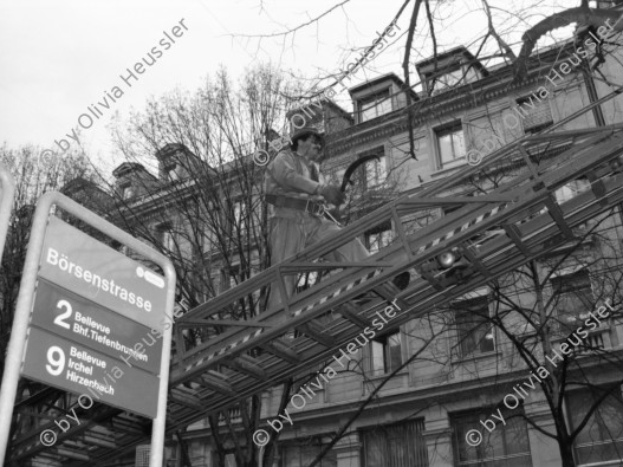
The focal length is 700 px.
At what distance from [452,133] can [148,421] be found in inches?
746

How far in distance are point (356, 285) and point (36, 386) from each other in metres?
6.79

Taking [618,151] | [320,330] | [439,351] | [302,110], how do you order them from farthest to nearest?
[439,351], [302,110], [320,330], [618,151]

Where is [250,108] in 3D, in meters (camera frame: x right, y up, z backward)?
(-1.36, 2.78, -15.56)

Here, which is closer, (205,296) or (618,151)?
(618,151)

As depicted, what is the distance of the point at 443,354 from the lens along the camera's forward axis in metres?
20.9

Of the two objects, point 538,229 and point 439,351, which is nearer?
point 538,229

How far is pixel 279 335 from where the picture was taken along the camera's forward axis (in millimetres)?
7667

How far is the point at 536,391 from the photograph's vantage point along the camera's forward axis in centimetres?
2027

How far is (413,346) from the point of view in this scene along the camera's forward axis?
23.0m

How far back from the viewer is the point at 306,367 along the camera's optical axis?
868 cm

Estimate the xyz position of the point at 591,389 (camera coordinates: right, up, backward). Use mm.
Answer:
(7426, -4136, -18370)

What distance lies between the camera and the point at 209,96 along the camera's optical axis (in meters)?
15.9

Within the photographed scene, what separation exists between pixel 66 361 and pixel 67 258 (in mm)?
739

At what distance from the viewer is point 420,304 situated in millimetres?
8283

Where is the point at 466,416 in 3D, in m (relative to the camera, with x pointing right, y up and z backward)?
(4.76, -5.63, -21.39)

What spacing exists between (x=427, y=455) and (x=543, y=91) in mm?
12301

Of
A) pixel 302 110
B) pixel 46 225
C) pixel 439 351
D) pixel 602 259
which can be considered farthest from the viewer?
pixel 439 351

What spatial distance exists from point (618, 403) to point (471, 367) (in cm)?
440

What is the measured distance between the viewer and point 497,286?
1507 cm

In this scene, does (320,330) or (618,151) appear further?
(320,330)

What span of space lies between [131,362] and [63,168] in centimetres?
1415

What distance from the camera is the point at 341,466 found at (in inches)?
886
